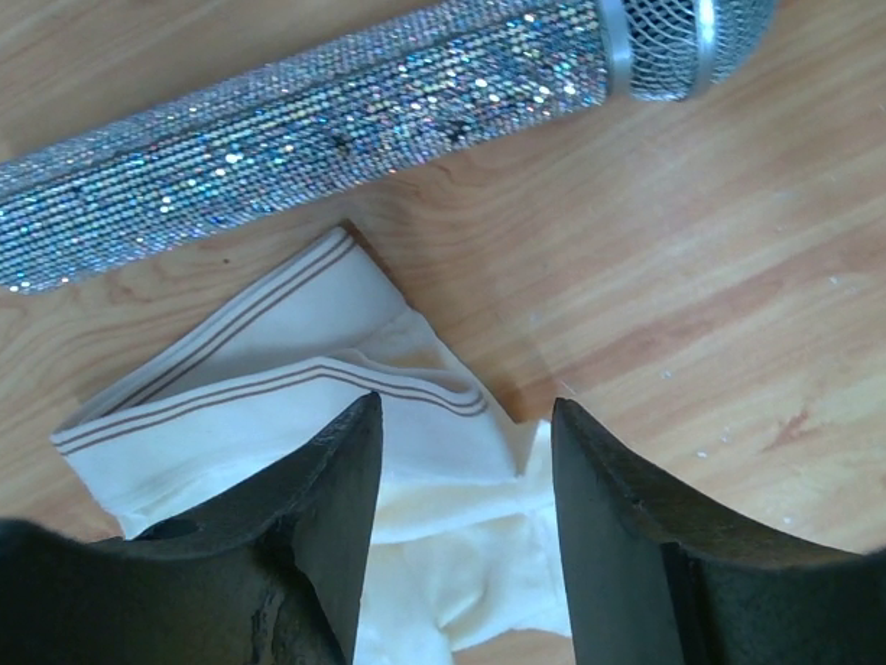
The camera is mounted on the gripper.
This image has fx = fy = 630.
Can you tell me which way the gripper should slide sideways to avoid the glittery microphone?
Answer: Left.
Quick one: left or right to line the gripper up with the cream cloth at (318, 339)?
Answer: Left.
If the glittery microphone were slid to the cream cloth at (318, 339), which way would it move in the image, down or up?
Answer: Down.
